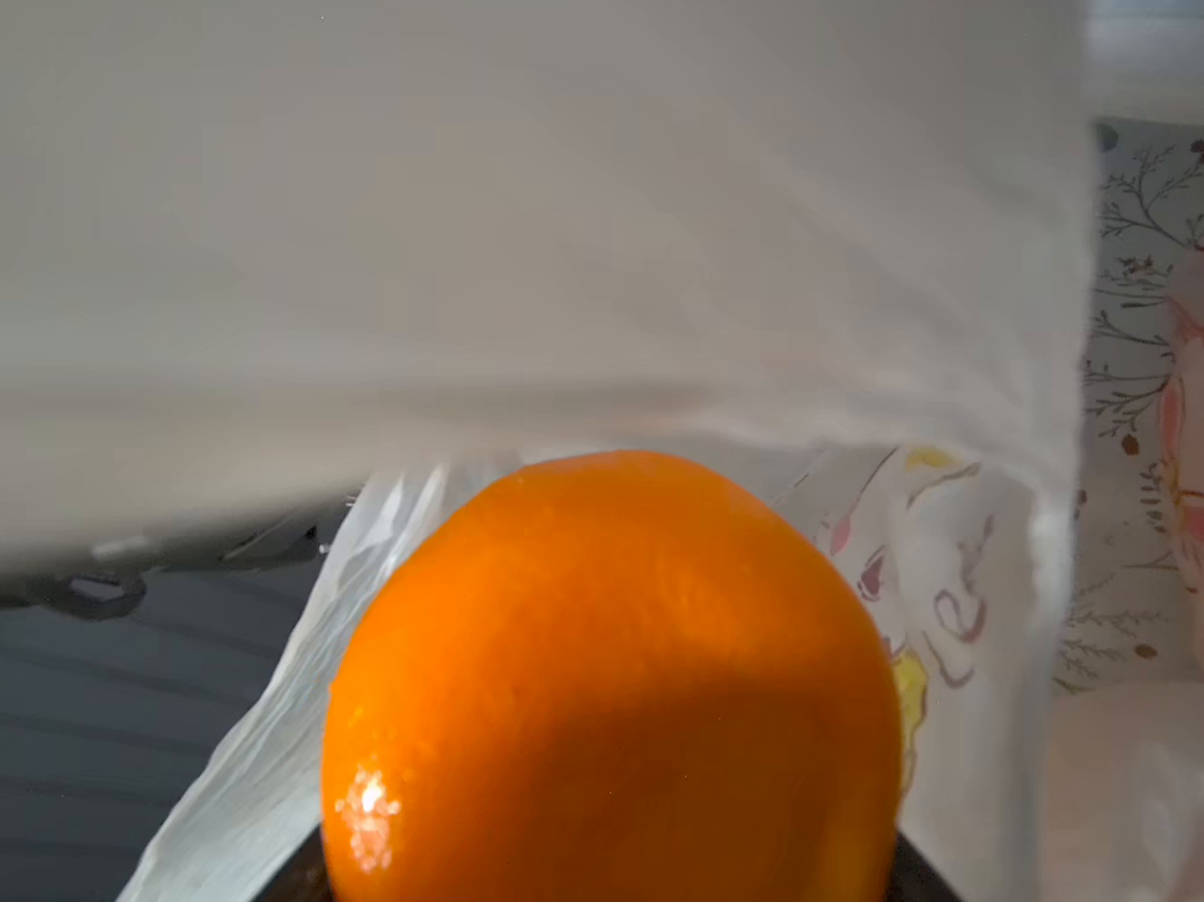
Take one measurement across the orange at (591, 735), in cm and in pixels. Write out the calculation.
True span ≈ 6.1 cm
Opposite edges: (324, 735), (898, 735)
Span in the image = 898 − 324 = 574 px
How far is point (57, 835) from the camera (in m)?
0.60
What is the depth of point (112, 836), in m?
0.63
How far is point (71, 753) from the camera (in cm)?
59.0
